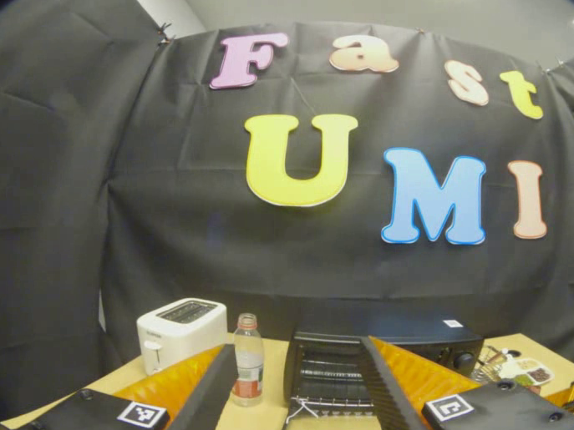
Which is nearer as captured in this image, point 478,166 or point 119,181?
point 478,166

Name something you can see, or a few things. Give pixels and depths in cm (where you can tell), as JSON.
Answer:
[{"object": "white toaster", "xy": [181, 331], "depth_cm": 43.3}, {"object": "electric oven", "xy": [334, 371], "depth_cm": 44.5}, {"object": "bottle", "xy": [248, 360], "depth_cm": 40.0}, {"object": "divided plate", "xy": [530, 373]}]

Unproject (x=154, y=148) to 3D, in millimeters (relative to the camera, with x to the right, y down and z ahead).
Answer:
(-483, -283, 870)

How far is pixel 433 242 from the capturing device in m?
0.720

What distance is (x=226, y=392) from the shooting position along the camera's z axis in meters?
0.107

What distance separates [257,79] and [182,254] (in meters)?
0.762

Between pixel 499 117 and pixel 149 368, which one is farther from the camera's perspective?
pixel 499 117

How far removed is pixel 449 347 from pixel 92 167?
112.2 cm

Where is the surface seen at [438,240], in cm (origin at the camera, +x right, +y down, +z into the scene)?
(46.1, 8.2, 71.8)

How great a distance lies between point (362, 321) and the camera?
486 mm

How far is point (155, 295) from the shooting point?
0.823 m

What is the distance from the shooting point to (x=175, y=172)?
84.7 centimetres

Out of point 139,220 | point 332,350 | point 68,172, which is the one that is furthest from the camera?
point 139,220

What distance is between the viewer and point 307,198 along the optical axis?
78.2 centimetres

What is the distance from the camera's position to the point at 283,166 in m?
0.806

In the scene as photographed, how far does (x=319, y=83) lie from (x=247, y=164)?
42.8 cm

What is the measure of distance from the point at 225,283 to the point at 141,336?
0.372 metres

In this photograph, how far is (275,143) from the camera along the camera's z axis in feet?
2.691
